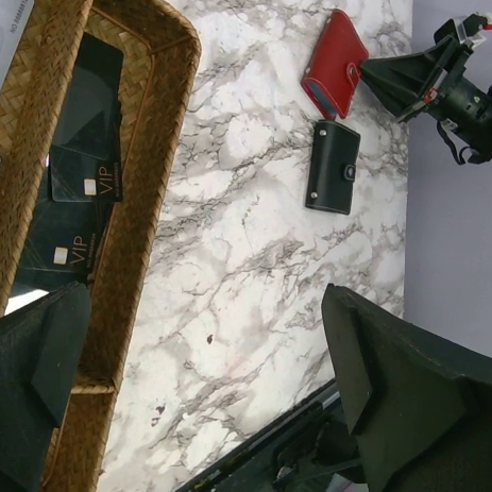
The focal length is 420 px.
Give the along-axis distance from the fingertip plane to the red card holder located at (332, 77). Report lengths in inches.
14
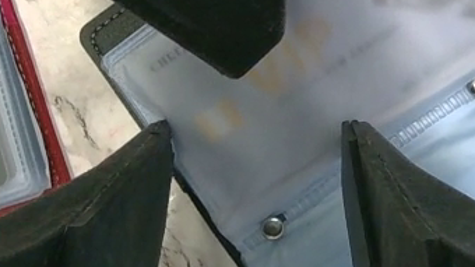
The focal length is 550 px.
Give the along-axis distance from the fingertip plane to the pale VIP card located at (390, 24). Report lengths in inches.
1
